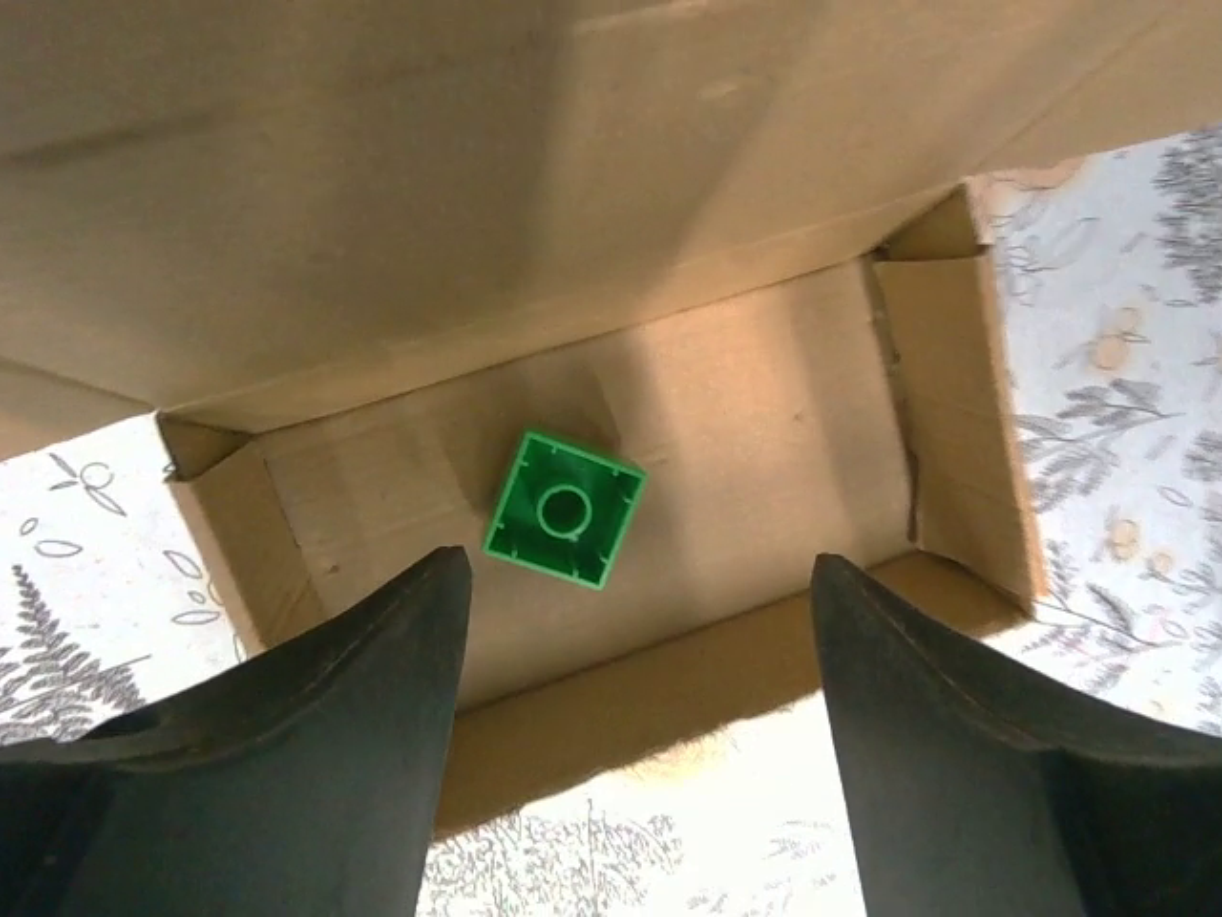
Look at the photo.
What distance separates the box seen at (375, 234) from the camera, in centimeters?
10.6 centimeters

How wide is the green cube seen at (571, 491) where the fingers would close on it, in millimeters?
33 millimeters

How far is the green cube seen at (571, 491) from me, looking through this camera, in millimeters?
207 millimeters

